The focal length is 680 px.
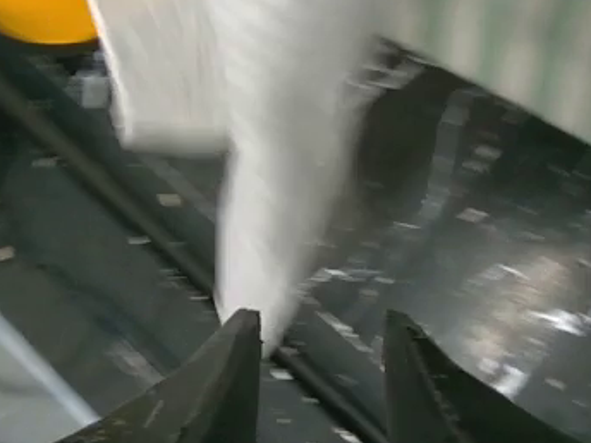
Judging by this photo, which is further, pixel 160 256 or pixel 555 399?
pixel 160 256

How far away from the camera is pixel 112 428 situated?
8.6 cm

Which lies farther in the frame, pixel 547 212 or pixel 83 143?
pixel 83 143

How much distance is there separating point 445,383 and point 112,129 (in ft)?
1.092

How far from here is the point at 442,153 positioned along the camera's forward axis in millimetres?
312

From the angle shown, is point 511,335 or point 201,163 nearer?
point 511,335

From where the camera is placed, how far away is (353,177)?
1.093 ft

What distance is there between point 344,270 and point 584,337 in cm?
11.9

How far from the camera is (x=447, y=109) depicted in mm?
308

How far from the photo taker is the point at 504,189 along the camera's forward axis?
30.2 centimetres

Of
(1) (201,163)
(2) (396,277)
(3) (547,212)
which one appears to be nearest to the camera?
(3) (547,212)

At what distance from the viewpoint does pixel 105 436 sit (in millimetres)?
81

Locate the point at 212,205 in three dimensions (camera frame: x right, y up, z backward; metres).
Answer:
(-0.045, 0.009, -0.373)

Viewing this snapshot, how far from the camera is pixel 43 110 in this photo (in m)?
0.416

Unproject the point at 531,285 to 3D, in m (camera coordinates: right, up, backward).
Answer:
(0.108, -0.030, -0.303)

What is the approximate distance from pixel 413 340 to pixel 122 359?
323mm

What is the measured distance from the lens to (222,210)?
372 millimetres

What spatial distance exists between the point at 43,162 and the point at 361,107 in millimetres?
206

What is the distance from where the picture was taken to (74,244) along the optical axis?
0.414 metres

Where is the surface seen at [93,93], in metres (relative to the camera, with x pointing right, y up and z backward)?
(-0.116, 0.073, -0.396)

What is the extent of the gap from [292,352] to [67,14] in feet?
0.716

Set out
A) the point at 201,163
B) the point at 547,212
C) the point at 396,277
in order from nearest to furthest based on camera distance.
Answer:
the point at 547,212 → the point at 396,277 → the point at 201,163
